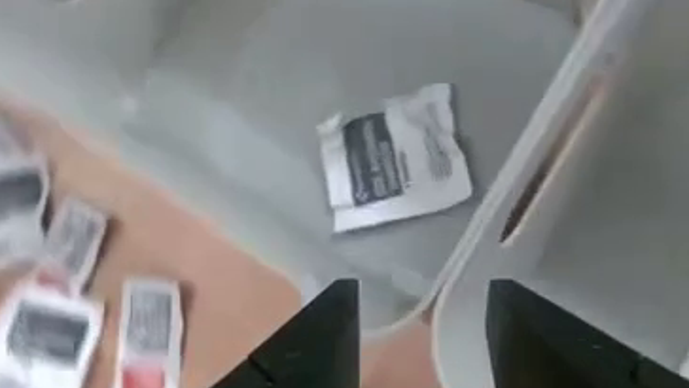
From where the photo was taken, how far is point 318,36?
0.261 meters

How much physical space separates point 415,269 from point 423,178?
34 mm

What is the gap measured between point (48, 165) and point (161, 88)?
0.073 metres

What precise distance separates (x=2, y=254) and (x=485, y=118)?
0.238 meters

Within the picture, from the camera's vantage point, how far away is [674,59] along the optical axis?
0.195 m

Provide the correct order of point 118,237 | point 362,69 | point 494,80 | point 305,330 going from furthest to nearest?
point 118,237 > point 362,69 > point 494,80 > point 305,330

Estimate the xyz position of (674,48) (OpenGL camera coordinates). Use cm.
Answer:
(10.5, 4.6, -18.9)

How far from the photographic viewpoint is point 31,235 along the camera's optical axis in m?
0.298

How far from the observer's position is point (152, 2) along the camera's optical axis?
0.274 metres

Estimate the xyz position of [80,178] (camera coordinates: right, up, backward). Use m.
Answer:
(-0.126, 0.007, -0.298)

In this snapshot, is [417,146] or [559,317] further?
[417,146]

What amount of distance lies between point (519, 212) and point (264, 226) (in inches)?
4.85

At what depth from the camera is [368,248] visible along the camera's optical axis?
0.234 metres

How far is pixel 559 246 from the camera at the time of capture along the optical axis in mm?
209

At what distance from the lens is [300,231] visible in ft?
0.811

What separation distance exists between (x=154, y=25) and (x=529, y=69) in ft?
0.549

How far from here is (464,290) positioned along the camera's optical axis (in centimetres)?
14.6

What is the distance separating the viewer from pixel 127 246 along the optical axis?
0.918 feet

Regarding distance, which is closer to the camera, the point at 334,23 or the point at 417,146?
the point at 417,146

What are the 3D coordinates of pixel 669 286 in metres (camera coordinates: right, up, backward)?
(0.107, -0.030, -0.194)

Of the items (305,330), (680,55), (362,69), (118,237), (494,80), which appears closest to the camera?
(305,330)

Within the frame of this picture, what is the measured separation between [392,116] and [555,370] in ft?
0.569
